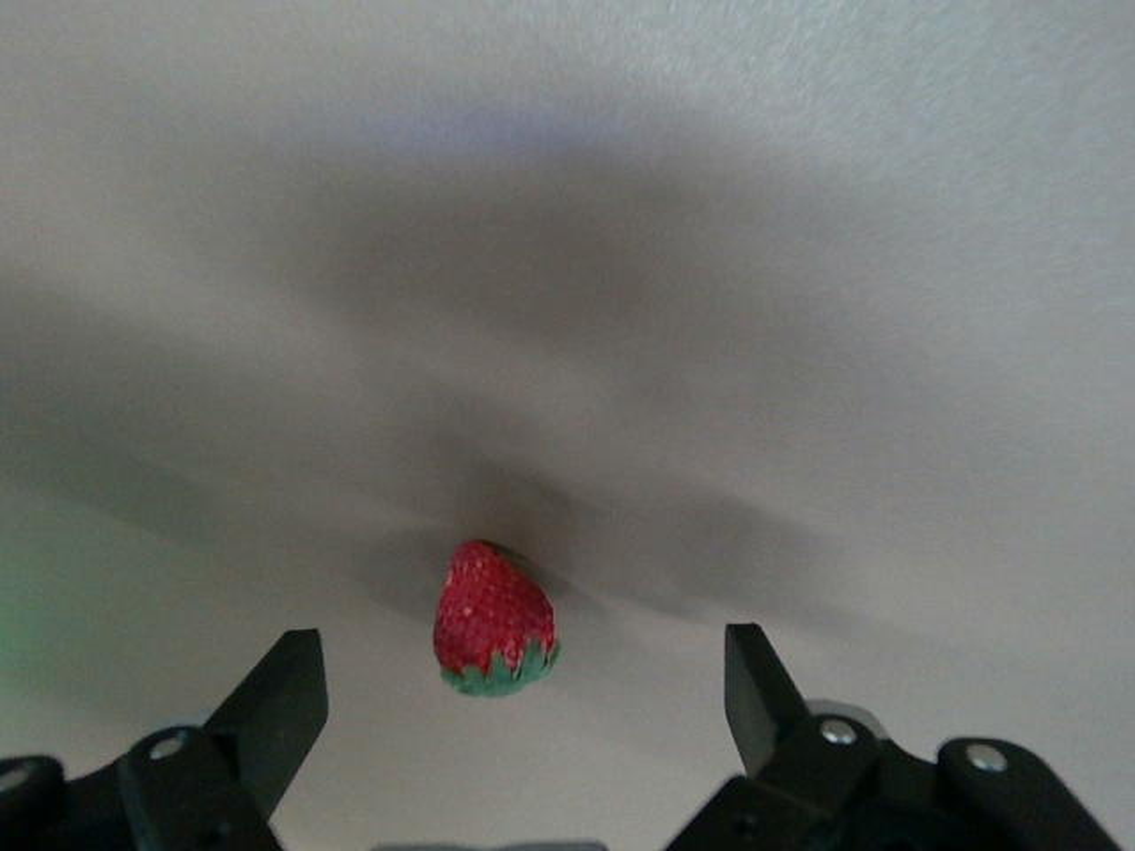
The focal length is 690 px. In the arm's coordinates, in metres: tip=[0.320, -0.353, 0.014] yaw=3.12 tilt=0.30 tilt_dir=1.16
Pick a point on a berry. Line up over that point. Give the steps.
Berry: at (493, 621)
Where the gripper would land: (526, 677)
Error right in the picture ≈ -0.008 m
Error up in the picture ≈ 0.015 m
Picture right, in the arm's axes = (cos(yaw), sin(yaw)) = (cos(3.12), sin(3.12)) = (-1.000, 0.022)
Picture up, in the arm's axes = (-sin(yaw), cos(yaw)) = (-0.022, -1.000)
Move = error right × picture right + error up × picture up = -0.008 × (-1.000, 0.022) + 0.015 × (-0.022, -1.000) = (0.008, -0.015) m
New position = tip + move = (0.320, -0.353) + (0.008, -0.015) = (0.328, -0.368) m
Length of the move = √(0.008² + (-0.015)²) = 0.017 m
Lined up to begin with (within 0.02 m)? 0.017 < 0.02, so yes
